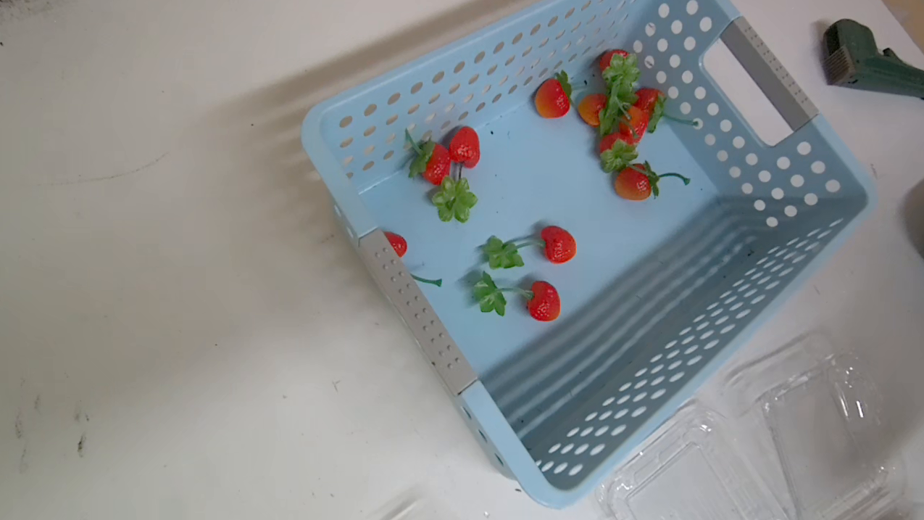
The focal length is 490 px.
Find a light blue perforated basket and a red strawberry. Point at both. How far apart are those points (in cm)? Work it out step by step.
Light blue perforated basket: pixel (685, 266), depth ≈ 35.5 cm
Red strawberry: pixel (559, 245), depth ≈ 32.4 cm
Difference across the image ≈ 9.9 cm
Depth difference = 35.5 - 32.4 = 3.1 cm
Straight-line distance = sqrt(difference across the image^2 + depth difference^2) = sqrt(9.9^2 + 3.1^2) = 10.4 cm
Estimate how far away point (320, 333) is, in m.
0.288
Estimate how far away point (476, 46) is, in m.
0.280
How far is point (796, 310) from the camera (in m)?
0.369
